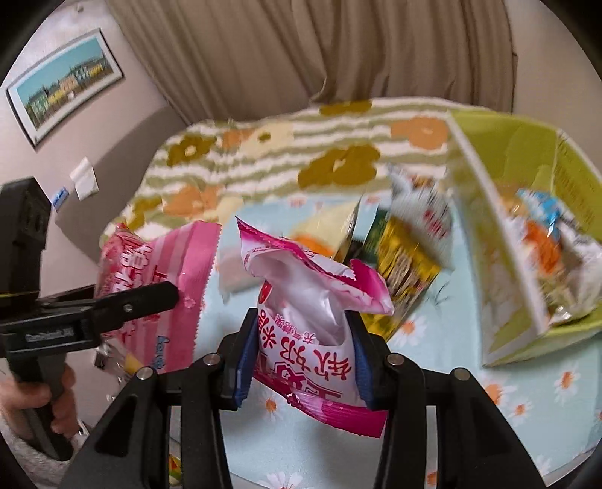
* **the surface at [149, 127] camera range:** 103.6 centimetres
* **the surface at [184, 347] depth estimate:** 13.9 centimetres
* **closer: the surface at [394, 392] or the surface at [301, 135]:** the surface at [394, 392]
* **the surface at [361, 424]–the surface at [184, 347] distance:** 12.4 centimetres
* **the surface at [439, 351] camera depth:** 19.5 centimetres
